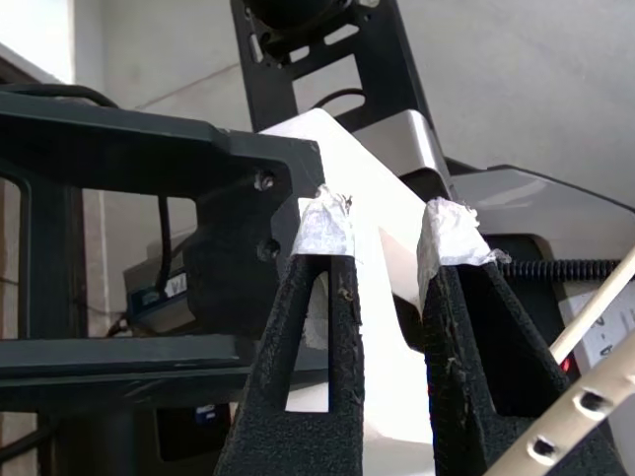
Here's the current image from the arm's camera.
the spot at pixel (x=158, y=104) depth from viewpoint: 1324 millimeters.
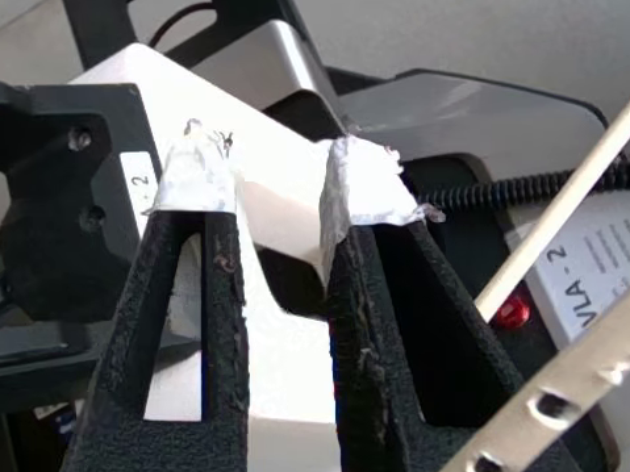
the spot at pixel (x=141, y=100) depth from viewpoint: 271 millimeters.
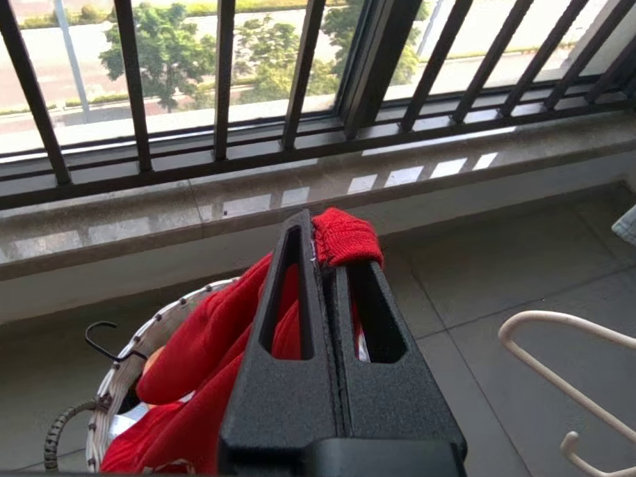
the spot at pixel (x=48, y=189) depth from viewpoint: 685 millimeters.
